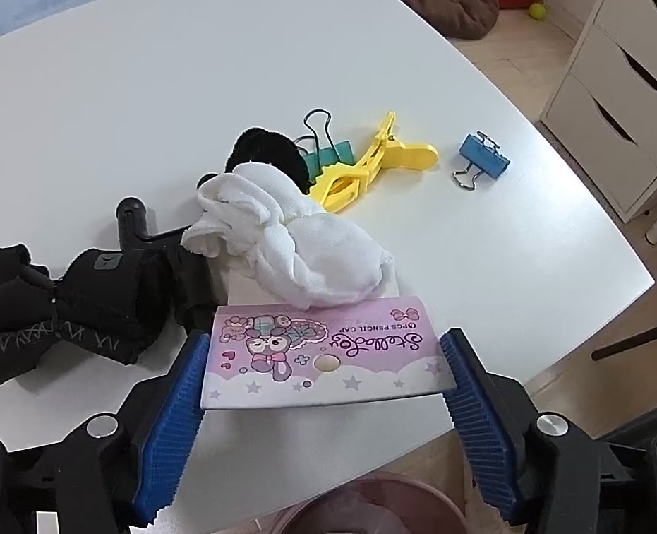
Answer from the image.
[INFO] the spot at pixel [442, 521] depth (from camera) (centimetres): 39.4
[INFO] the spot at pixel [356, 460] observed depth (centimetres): 14.1
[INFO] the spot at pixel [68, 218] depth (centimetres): 17.7
